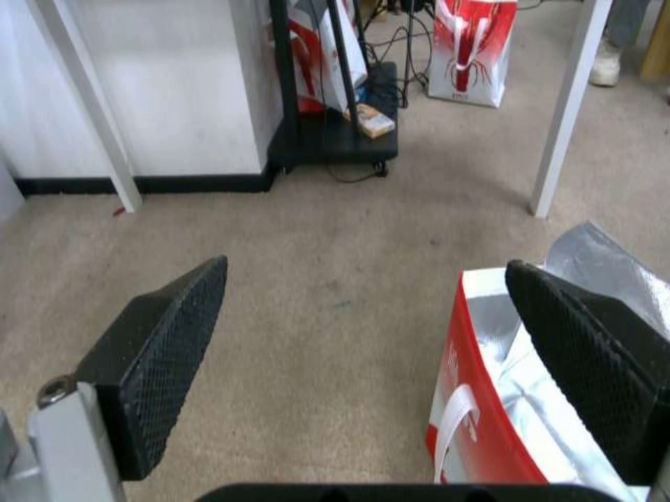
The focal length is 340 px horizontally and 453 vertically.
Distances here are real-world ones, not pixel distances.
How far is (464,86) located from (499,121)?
179 mm

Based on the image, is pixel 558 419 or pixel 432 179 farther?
pixel 432 179

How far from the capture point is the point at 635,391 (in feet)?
0.230

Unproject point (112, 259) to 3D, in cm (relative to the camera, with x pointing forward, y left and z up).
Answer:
(92.8, 62.6, -1.4)

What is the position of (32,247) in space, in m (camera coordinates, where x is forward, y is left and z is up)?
(0.996, 0.912, 0.012)

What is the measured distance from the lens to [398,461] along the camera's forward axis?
1.737ft

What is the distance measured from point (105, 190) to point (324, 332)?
92.9 cm

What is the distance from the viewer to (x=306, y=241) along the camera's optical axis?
35.55 inches

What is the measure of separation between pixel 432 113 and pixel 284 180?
2.118 feet

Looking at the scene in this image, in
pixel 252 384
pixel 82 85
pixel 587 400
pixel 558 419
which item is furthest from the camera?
pixel 82 85

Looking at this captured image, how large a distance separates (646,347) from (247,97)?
983 millimetres

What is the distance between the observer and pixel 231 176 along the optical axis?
1062 mm

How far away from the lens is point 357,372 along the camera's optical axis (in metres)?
0.647

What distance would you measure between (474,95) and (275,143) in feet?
2.660

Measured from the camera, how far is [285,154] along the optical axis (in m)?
1.071

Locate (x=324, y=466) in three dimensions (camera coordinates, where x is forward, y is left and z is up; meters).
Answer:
(0.531, 0.021, -0.253)

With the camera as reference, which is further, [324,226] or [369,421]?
[324,226]

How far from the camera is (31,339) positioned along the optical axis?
0.772 m

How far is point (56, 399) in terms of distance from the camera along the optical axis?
0.060 metres

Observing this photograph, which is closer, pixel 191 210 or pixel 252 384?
pixel 252 384

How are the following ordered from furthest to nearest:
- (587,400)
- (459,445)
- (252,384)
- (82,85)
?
(82,85) > (252,384) > (459,445) > (587,400)

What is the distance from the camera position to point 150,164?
3.539ft

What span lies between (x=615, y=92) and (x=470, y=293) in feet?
4.826
